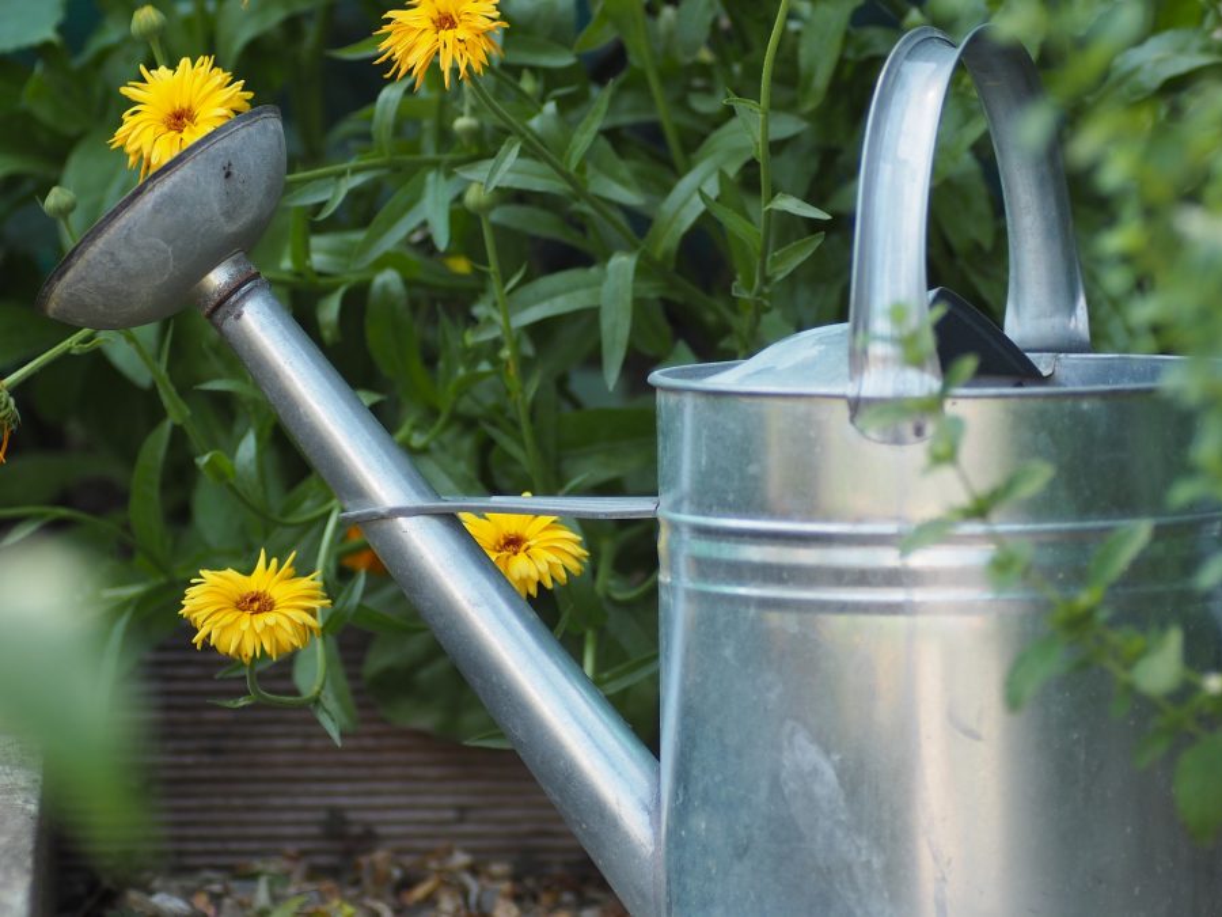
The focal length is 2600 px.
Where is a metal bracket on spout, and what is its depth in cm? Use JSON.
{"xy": [515, 507], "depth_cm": 94.8}
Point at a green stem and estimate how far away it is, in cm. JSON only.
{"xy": [513, 360], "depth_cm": 115.7}
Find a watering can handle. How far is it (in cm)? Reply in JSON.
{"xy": [904, 220], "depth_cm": 84.0}
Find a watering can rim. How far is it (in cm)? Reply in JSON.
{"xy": [964, 393], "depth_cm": 85.7}
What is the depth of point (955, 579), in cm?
87.1
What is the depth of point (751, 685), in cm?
90.6
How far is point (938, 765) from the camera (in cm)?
88.4
